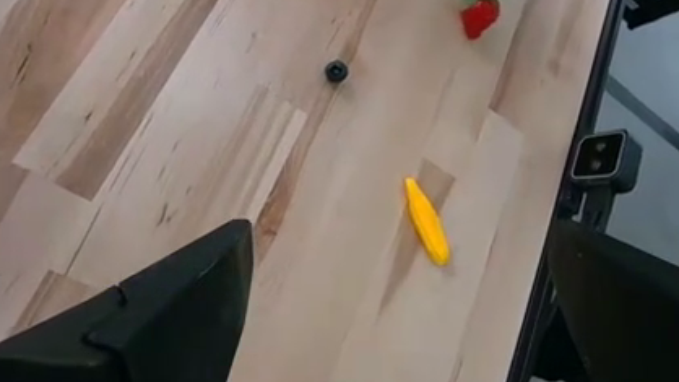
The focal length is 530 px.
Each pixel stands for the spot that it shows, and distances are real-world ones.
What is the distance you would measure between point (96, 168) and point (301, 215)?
0.128 metres

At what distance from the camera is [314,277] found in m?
0.362

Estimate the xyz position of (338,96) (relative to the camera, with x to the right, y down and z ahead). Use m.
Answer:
(0.000, -0.068, 0.378)

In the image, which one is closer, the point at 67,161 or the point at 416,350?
the point at 67,161

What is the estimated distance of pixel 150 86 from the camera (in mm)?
322

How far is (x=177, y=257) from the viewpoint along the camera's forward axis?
0.285ft

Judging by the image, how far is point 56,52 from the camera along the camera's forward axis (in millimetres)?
302

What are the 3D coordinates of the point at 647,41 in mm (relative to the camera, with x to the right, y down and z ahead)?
(1319, -638, 2139)

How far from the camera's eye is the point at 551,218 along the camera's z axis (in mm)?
455

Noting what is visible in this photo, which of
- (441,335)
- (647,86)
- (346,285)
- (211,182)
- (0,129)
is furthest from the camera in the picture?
(647,86)

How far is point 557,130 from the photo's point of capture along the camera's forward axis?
18.42 inches

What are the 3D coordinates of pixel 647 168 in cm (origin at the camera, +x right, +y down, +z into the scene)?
(123.5, -9.0, 203.8)

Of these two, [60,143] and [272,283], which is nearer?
[60,143]

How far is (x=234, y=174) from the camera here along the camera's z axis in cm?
33.9

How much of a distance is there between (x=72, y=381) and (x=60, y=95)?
11.46 inches

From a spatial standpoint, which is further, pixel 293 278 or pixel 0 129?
pixel 293 278

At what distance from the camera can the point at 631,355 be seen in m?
0.081

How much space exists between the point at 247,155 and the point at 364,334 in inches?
5.91

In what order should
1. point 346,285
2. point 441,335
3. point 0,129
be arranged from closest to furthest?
point 0,129
point 346,285
point 441,335

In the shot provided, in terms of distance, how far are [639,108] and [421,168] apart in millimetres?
2054

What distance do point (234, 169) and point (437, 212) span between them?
0.162 m

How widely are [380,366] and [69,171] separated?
0.789ft

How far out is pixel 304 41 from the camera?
37.0cm
